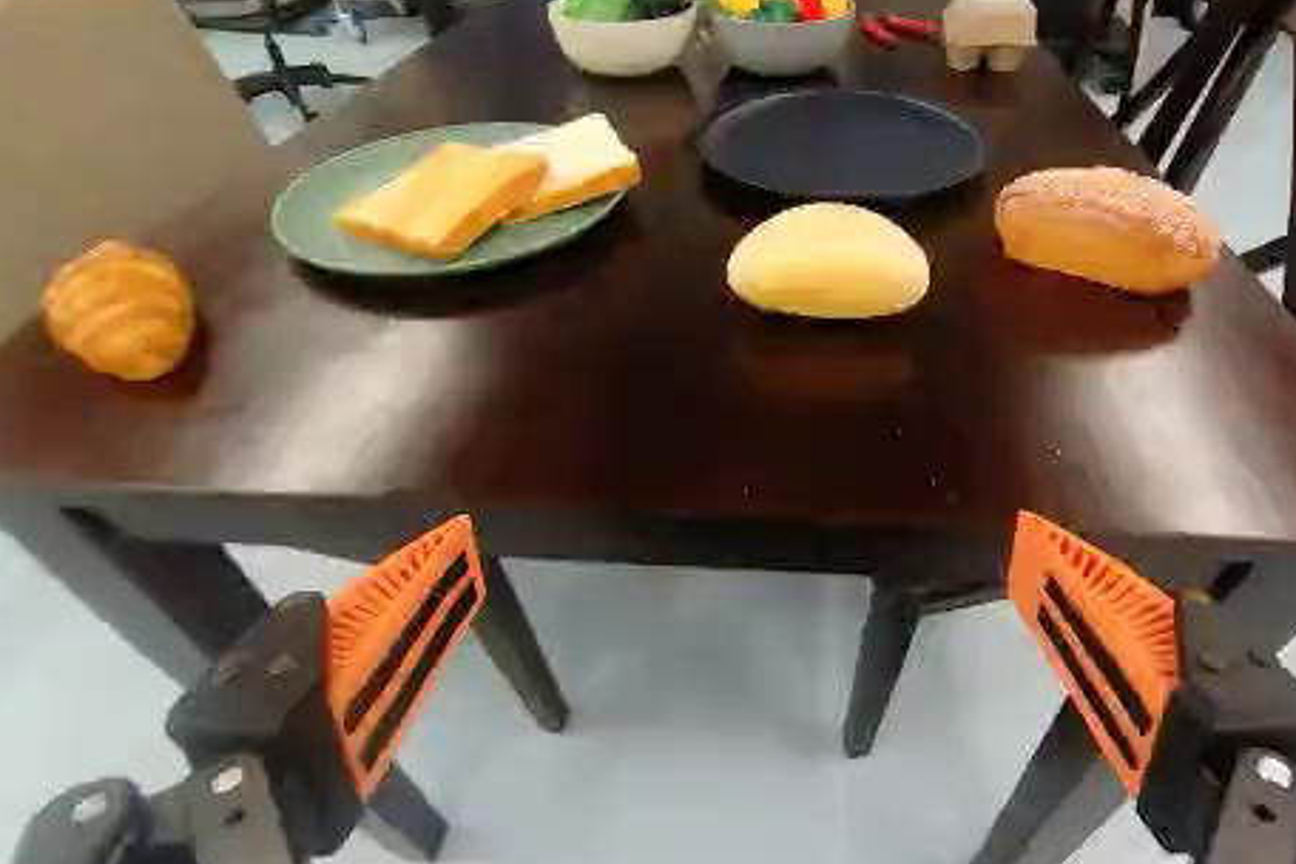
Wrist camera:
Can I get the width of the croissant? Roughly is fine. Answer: 9 cm
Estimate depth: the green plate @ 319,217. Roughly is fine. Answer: 50 cm
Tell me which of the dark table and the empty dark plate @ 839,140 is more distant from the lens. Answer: The empty dark plate
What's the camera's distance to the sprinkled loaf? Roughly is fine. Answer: 41 cm
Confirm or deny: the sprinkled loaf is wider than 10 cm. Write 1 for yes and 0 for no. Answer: 0
